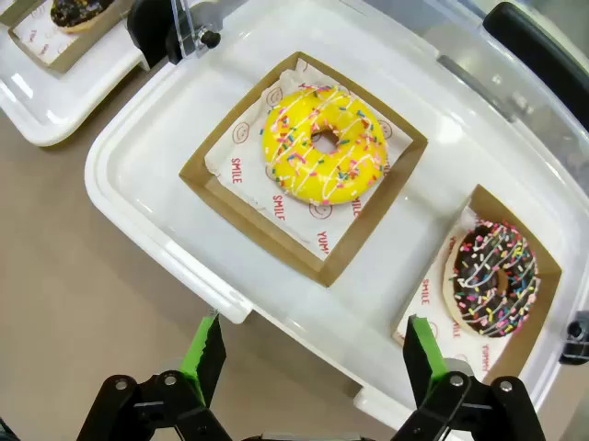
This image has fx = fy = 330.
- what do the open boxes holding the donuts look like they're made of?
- brown cardboard
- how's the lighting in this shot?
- bright, with some glare
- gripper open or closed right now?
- The gripper is open, with its two fingers spread well apart.
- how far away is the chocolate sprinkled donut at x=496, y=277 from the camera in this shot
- ~22.8 cm
